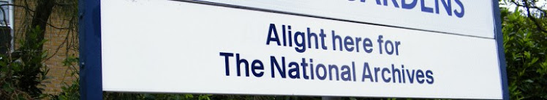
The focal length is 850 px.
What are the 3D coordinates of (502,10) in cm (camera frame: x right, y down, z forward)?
(214, -37, 802)

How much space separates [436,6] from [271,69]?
1.36 meters

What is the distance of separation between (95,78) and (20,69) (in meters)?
2.96

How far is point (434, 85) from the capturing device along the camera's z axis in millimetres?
4668

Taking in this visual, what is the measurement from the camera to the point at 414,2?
476 cm

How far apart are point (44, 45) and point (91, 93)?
769 cm

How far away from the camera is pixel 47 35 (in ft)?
30.2

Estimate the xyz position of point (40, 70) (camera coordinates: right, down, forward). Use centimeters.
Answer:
(-171, 15, 629)

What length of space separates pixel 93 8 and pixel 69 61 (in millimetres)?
3123

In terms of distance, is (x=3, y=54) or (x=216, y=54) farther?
(x=3, y=54)

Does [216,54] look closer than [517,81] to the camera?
Yes

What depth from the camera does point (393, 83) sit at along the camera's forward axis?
444 cm

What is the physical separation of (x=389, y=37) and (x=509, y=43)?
2949mm

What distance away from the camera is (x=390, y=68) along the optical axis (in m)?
4.47

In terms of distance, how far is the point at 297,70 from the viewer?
404 cm

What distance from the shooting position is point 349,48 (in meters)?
4.32

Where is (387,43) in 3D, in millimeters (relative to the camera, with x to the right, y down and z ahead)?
(602, -33, 4523)

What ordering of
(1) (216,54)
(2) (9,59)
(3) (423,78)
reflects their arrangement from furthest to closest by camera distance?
(2) (9,59) > (3) (423,78) > (1) (216,54)

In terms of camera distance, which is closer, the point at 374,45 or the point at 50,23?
the point at 374,45

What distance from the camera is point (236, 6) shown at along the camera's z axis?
13.0ft

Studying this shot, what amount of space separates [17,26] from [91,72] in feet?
18.9

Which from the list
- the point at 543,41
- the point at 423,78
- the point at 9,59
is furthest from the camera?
the point at 543,41

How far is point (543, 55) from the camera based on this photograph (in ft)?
23.5
